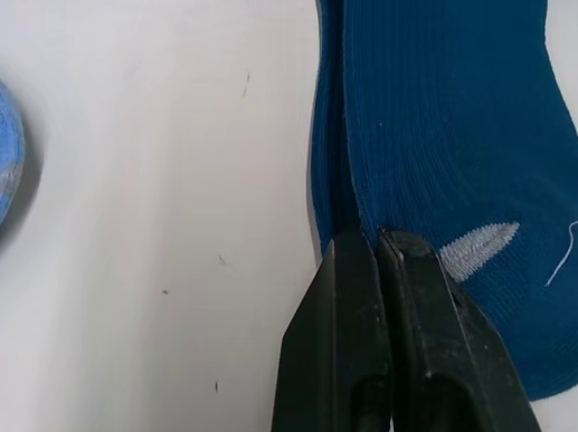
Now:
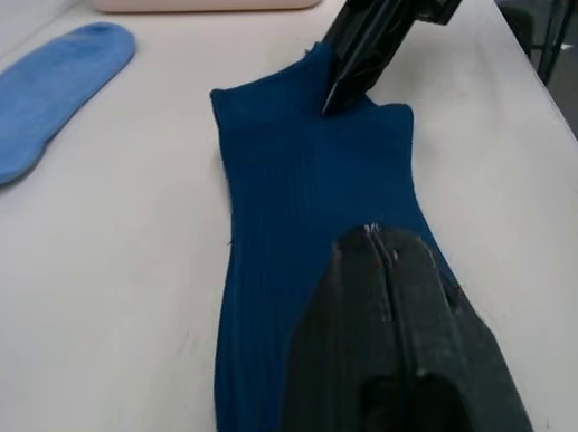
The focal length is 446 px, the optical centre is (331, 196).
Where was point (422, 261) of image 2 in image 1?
on the gripper
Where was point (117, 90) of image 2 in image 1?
out of view
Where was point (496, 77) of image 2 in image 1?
out of view
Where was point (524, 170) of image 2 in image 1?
out of view
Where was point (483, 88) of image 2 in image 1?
out of view
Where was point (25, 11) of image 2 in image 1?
out of view
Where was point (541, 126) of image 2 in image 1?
out of view
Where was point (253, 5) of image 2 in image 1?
out of view
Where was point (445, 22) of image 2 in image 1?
out of view
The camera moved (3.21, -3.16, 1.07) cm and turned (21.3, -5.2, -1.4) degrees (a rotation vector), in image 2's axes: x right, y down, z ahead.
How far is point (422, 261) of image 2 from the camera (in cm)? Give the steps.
Same point in image 1: it moves with the camera, so can't triangulate
Estimated depth ≈ 7.1 cm
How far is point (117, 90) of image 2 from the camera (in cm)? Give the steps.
Same point in image 1: out of view, so can't triangulate
Estimated depth ≈ 28.8 cm
